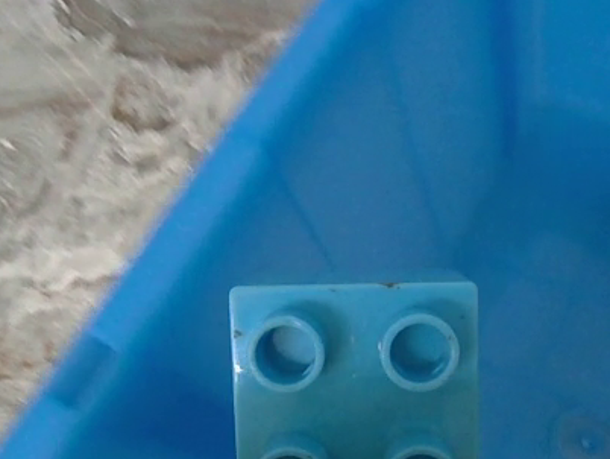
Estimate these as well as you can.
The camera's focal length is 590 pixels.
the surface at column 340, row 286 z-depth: 7.2 centimetres.
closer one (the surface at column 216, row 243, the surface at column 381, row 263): The surface at column 216, row 243.
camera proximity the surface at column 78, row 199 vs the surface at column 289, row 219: The surface at column 289, row 219.
